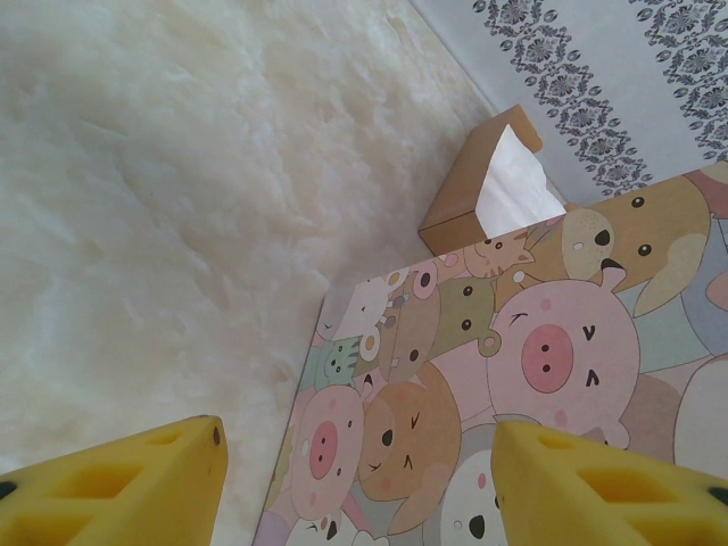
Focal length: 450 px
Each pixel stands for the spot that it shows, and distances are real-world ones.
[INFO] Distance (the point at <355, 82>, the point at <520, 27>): 27.1 centimetres
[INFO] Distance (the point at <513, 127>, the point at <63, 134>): 43.6 centimetres
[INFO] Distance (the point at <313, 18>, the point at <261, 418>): 32.1 centimetres
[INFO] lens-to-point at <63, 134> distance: 21.9 centimetres
